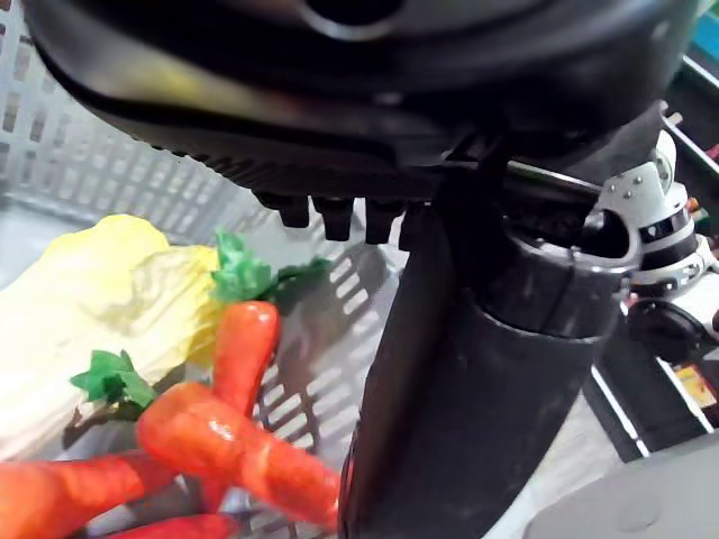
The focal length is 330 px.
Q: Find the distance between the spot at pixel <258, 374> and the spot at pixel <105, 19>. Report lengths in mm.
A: 205
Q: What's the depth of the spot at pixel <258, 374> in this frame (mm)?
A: 221
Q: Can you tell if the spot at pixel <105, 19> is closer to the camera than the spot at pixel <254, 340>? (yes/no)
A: yes
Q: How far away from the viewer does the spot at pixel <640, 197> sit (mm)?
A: 229
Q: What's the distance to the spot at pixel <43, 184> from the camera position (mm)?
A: 249
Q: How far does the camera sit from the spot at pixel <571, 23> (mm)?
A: 35
